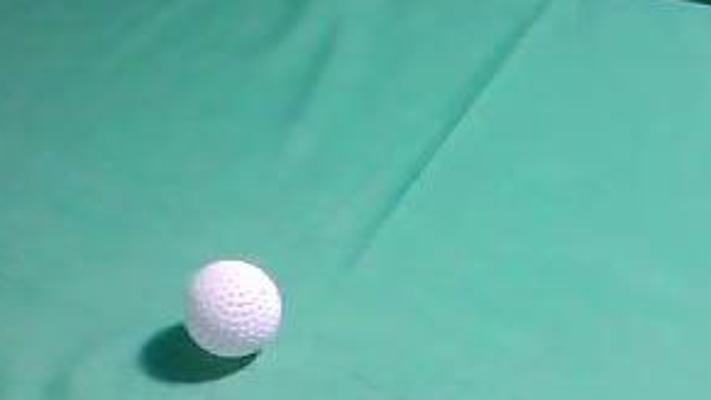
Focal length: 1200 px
* **width (the ball at 233,298):** 3.9 cm
